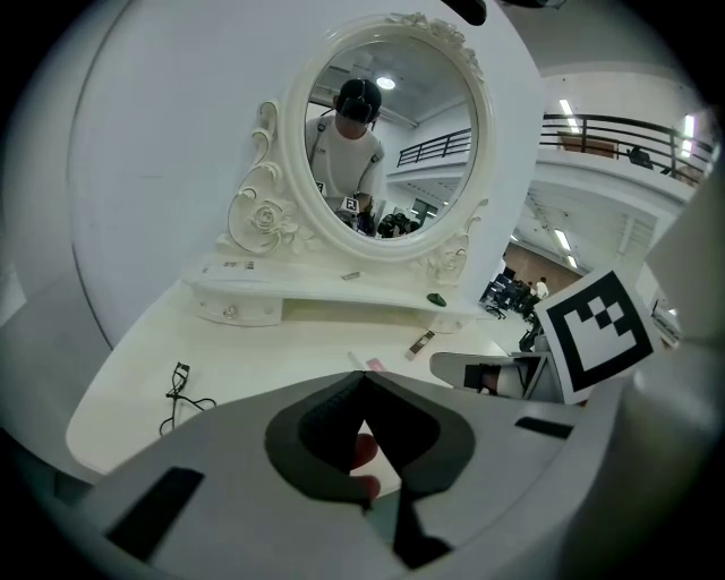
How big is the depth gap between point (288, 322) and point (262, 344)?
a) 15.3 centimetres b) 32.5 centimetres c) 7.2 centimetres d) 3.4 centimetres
c
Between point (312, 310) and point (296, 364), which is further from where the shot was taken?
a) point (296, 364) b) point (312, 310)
b
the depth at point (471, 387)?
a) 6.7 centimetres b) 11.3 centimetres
b
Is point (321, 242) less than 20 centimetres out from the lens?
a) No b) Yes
a
